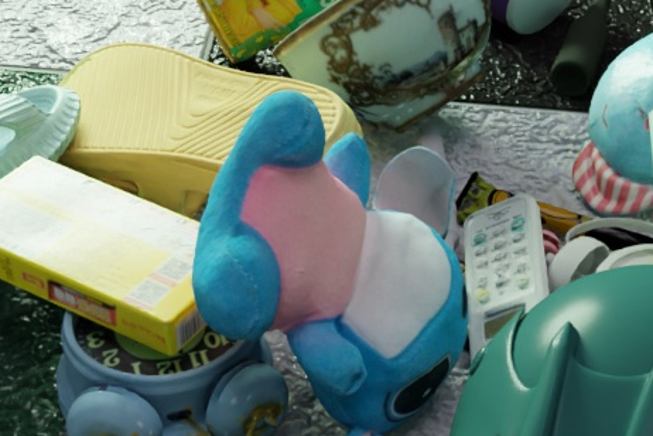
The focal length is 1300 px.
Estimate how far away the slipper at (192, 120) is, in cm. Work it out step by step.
Opposite edges: (79, 62), (359, 133)
Real size parallel to the image plane ≈ 18.2 cm
Size in pixels = √((359 - 79)² + (133 - 62)²) = 289 px
Depth = focal length · real size / size in pixels = 1300 · 18.2 / 289 = 81.9 cm
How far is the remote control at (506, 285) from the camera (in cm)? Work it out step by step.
Opposite edges: (473, 213), (482, 349)
Real size parallel to the image plane ≈ 8.1 cm
Size in pixels = √((482 - 473)² + (349 - 213)²) = 136 px
Depth = focal length · real size / size in pixels = 1300 · 8.1 / 136 = 77.4 cm
